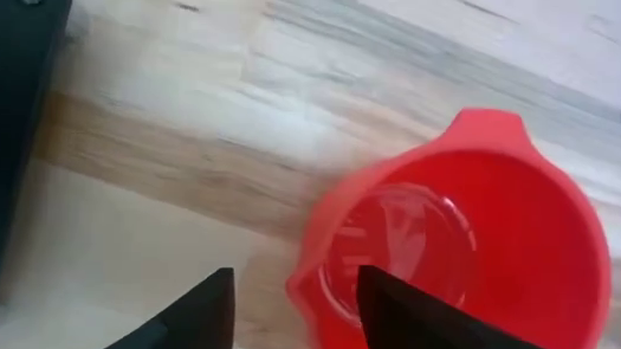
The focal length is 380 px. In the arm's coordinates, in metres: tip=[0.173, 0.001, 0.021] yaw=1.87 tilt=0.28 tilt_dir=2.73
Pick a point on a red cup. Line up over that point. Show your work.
Red cup: at (463, 214)
Spot straight below the gripper: (274, 259)
Offset right in the picture ≈ 0.061 m
Offset up in the picture ≈ 0.018 m
Picture right, in the arm's axes = (cos(yaw), sin(yaw)) = (cos(1.87), sin(1.87)) = (-0.295, 0.956)
Picture up, in the arm's axes = (-sin(yaw), cos(yaw)) = (-0.956, -0.295)
Move = offset right × picture right + offset up × picture up = 0.061 × (-0.295, 0.956) + 0.018 × (-0.956, -0.295) = (-0.035, 0.053) m
Target = tip + move = (0.173, 0.001) + (-0.035, 0.053) = (0.138, 0.054) m
Length of the move = √((-0.035)² + 0.053²) = 0.064 m
Lined up already (within 0.02 m)? 0.064 ≥ 0.02, so no
